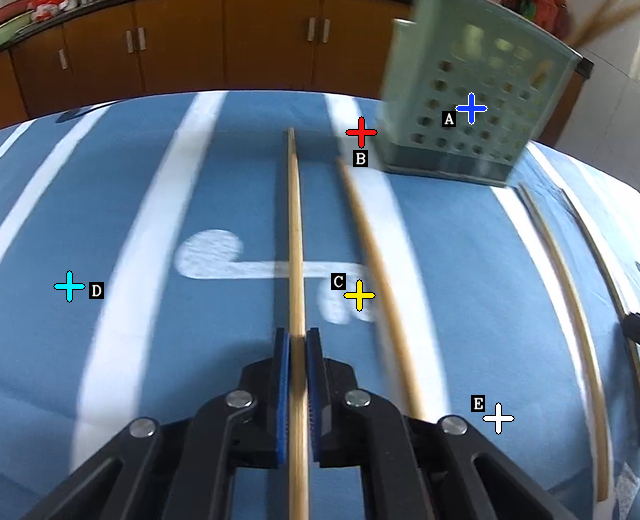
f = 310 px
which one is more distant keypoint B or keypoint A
keypoint B
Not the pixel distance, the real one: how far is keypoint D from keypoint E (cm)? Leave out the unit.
22.7
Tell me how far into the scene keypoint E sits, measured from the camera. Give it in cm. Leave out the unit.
11.7
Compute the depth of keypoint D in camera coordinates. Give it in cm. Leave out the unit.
12.7
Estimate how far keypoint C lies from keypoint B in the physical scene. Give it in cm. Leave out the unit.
16.6
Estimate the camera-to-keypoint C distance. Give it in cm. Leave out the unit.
15.1
